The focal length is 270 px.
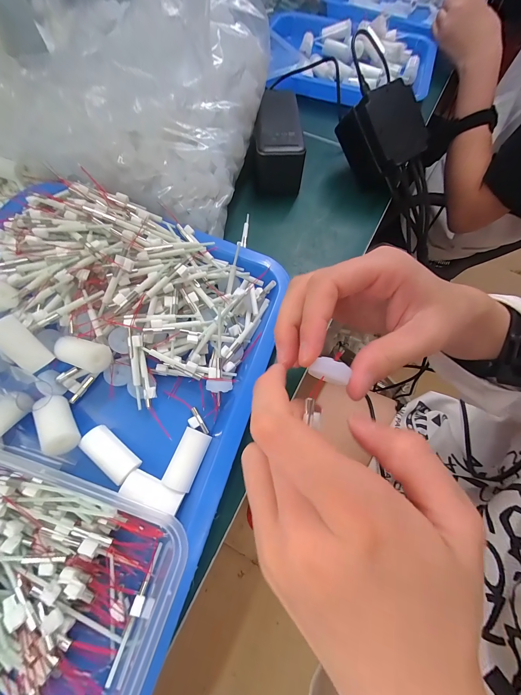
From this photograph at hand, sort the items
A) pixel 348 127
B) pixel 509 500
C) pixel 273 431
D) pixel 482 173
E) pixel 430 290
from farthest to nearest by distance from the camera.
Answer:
pixel 482 173 > pixel 348 127 > pixel 509 500 > pixel 430 290 > pixel 273 431

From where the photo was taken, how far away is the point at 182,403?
0.22 m

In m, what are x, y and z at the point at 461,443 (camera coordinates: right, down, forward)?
(0.257, 0.123, 0.346)

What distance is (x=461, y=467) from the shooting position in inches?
12.61

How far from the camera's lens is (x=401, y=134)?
305 millimetres

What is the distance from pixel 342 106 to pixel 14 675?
0.66 metres

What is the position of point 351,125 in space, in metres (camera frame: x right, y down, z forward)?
(0.102, -0.246, 0.301)

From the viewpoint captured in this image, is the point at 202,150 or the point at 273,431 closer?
the point at 273,431

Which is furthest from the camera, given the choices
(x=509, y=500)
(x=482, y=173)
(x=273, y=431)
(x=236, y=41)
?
(x=482, y=173)

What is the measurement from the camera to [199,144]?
9.59 inches

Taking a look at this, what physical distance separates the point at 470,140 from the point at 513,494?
535 millimetres

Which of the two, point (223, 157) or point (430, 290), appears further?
point (223, 157)

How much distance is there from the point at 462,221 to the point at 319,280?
52.6cm

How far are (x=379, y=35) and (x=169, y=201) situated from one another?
47.4 cm

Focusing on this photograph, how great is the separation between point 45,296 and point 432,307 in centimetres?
26.4

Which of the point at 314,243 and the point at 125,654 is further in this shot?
the point at 314,243

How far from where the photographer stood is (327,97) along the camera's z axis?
0.41m

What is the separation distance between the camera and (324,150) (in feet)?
1.23

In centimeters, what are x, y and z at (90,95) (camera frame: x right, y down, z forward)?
(-13.4, -20.0, 21.4)

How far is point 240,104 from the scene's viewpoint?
26.9 centimetres

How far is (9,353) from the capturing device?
187mm

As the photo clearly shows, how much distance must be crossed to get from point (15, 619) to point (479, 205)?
701 mm

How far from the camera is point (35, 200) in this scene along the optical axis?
0.738 ft
